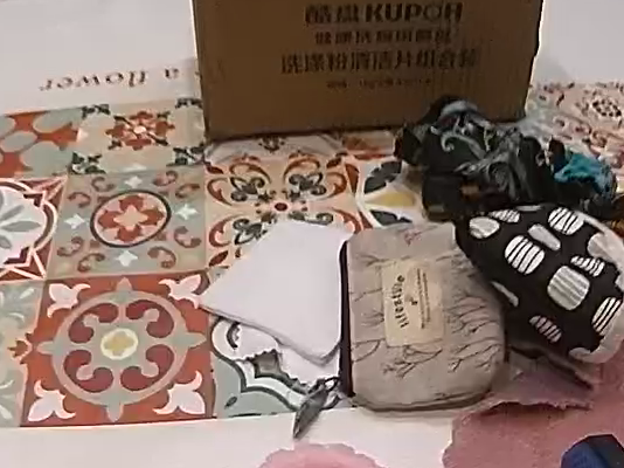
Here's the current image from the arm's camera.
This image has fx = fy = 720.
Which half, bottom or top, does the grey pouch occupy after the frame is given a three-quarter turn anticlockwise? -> bottom
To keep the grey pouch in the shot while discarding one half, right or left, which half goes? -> left
